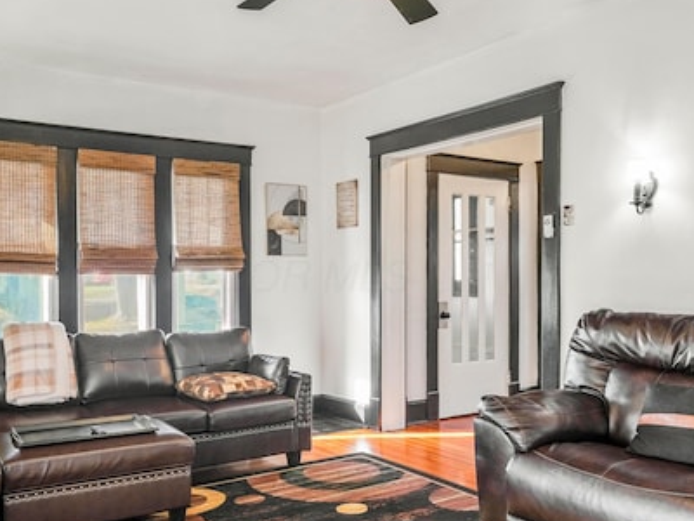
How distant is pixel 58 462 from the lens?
3052 millimetres

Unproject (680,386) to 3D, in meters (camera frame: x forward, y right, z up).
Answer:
(3.09, 1.44, -0.55)

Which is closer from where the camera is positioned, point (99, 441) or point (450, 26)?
point (99, 441)

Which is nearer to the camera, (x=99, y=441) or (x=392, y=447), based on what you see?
(x=99, y=441)

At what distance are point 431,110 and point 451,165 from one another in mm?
1041

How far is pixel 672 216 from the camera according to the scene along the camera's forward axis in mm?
3797

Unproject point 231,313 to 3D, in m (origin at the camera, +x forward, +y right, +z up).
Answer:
(5.88, -1.00, -0.46)

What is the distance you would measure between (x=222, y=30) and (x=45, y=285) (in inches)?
90.6

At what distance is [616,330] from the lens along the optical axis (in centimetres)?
355

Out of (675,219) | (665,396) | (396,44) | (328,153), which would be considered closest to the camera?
(665,396)

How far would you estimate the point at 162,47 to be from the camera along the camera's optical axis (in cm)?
459

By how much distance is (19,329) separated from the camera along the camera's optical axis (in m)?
4.27

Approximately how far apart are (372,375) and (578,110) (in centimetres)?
270

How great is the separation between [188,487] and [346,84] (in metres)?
3.49

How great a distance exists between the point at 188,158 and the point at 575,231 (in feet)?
10.1

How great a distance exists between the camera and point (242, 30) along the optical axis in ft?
14.2

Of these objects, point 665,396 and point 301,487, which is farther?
point 301,487

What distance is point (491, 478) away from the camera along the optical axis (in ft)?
10.6

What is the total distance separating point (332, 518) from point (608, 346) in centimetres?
166

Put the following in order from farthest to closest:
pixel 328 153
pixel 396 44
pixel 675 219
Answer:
pixel 328 153 → pixel 396 44 → pixel 675 219

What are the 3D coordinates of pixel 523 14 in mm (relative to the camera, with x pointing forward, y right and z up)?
(4235, 1044, 1465)

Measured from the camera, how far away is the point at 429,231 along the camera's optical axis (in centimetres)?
608

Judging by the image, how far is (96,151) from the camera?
5165mm
